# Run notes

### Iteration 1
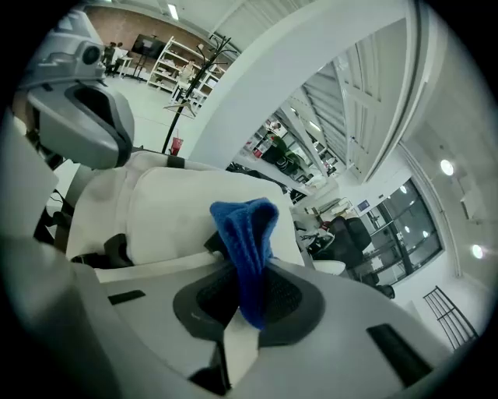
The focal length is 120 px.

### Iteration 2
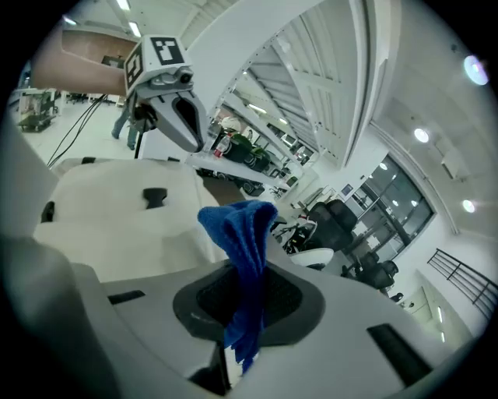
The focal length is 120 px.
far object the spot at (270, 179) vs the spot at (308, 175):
the spot at (308, 175)
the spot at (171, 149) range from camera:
46.1 cm
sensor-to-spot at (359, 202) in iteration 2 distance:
383.1 cm
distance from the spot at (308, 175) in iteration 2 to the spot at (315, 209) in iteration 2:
404.2 cm
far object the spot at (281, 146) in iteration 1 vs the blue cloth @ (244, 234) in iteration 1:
the spot at (281, 146) in iteration 1
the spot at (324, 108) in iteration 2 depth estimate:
199.1 cm
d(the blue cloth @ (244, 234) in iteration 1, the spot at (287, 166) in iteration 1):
131.8 cm
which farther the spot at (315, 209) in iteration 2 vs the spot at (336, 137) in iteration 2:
the spot at (336, 137) in iteration 2
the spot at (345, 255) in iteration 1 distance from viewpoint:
90.1 cm
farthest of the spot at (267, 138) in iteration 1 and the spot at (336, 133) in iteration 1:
the spot at (336, 133) in iteration 1
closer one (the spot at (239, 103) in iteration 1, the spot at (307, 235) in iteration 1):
the spot at (239, 103) in iteration 1
